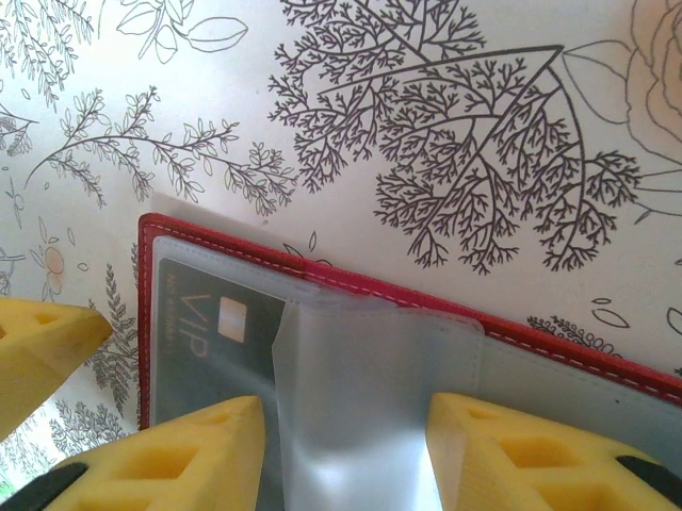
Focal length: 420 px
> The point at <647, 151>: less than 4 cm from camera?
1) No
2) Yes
1
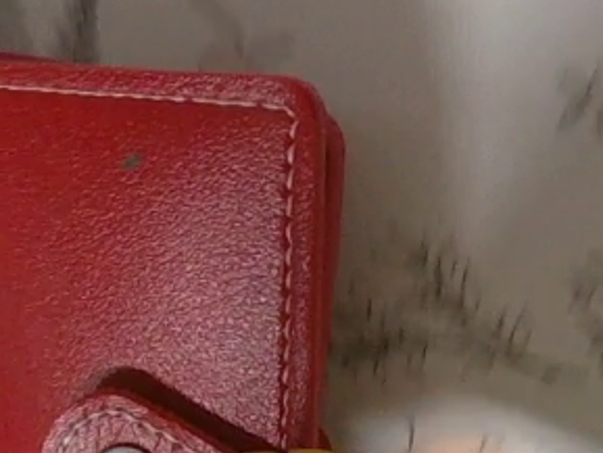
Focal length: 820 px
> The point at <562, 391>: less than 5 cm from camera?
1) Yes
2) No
2
